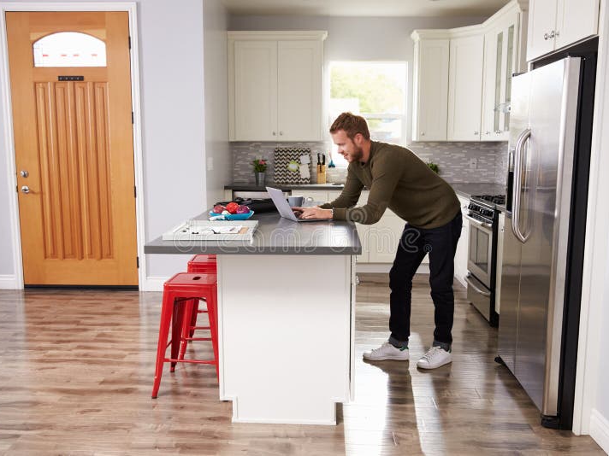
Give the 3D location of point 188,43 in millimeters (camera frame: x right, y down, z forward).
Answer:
(-974, -1549, 4833)

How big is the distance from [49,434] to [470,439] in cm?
190

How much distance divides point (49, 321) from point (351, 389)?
262 cm

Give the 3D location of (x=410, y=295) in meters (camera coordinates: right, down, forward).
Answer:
(0.62, 0.40, 3.40)

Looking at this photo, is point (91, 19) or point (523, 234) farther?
point (91, 19)

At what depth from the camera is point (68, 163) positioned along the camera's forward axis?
5.02 meters

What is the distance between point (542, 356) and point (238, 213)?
5.35 feet

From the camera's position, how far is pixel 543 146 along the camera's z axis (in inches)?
103

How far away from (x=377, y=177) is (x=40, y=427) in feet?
6.50

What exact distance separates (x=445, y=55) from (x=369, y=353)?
3.43m

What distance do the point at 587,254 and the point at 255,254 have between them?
143 cm

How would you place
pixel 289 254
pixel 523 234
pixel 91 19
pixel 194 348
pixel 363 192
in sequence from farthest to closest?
pixel 363 192
pixel 91 19
pixel 194 348
pixel 523 234
pixel 289 254

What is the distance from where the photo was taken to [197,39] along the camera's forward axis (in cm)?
483

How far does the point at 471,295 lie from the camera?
4.54 metres

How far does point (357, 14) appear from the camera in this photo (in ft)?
19.1

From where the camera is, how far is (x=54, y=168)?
198 inches

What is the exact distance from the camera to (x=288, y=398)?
8.84 feet

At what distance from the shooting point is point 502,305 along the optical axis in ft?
10.7

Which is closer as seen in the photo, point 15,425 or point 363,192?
point 15,425

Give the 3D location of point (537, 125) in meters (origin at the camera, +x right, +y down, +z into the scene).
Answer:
(1.09, -0.48, 2.69)

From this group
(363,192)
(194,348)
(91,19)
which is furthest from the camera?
(363,192)

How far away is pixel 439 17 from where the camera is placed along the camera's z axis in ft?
19.4
